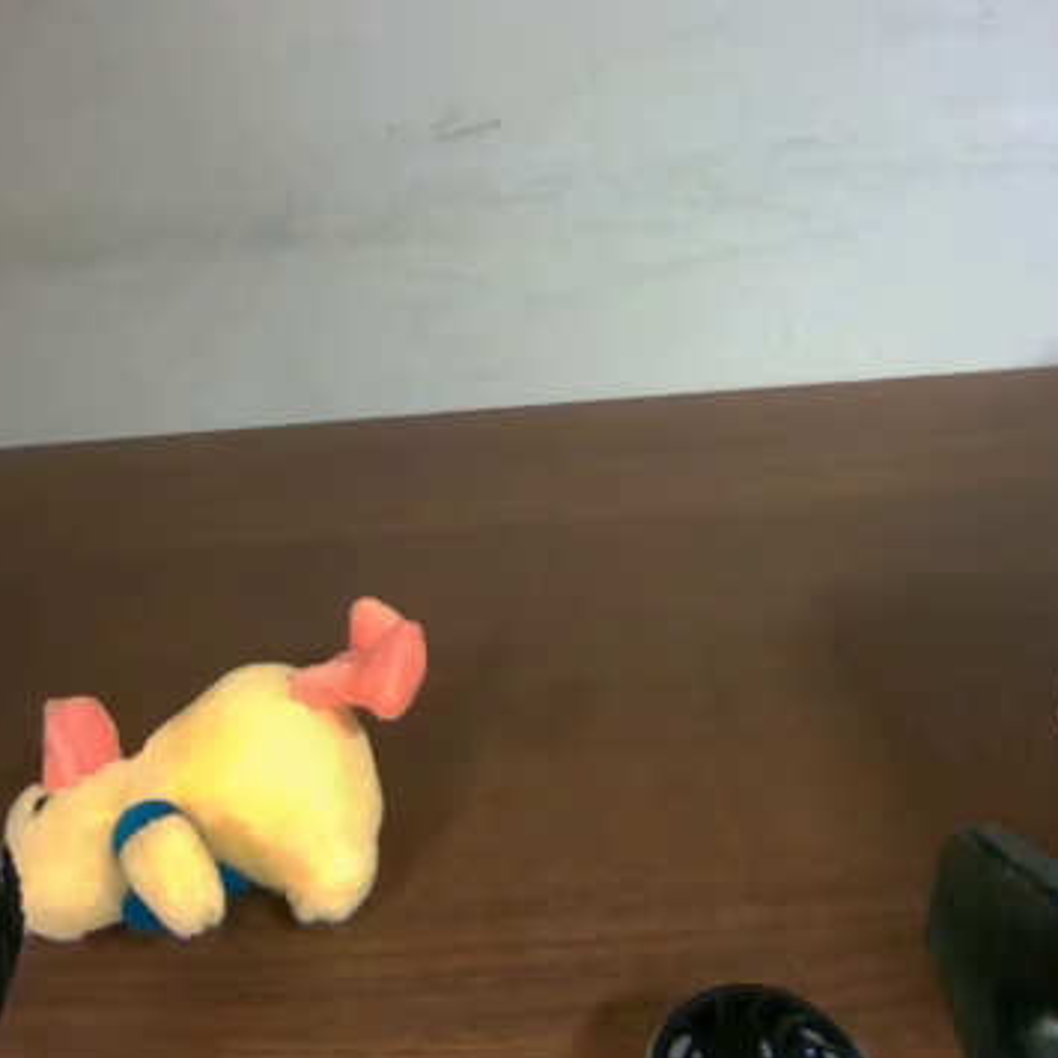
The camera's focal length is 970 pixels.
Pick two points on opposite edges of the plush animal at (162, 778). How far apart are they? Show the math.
True span ≈ 11.6 cm
Opposite edges: (23, 793), (370, 757)
Span in the image = √((370 − 23)² + (793 − 757)²) = 349 px
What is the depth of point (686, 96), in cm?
52.8
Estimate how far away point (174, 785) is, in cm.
29.0
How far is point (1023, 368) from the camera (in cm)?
59.7
